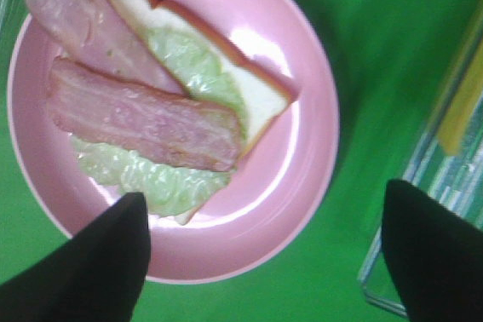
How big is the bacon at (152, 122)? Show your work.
Real span: about 12.9 cm
Edge pixels: (48, 91), (240, 149)
Span in the image = sqrt((240 - 48)^2 + (149 - 91)^2) = 201 px
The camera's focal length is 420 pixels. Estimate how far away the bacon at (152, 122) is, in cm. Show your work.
Distance from the camera = focal length * real span / span in the image = 420 * 12.9 / 201 = 27.0 cm
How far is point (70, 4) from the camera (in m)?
0.245
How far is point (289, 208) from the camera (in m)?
0.263
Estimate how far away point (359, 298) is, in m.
0.282
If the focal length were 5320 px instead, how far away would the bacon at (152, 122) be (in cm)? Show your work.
Distance from the camera = focal length * real span / span in the image = 5320 * 12.9 / 201 = 341.4 cm
